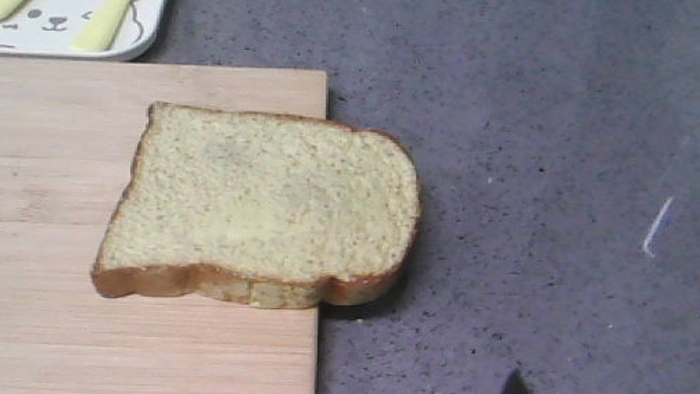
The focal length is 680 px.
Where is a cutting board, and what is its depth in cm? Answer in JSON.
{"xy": [7, 150], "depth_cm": 36.5}
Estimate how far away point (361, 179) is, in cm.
33.5
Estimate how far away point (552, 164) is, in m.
0.392
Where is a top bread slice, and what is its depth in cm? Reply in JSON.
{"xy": [257, 208], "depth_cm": 32.2}
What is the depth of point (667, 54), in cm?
46.0
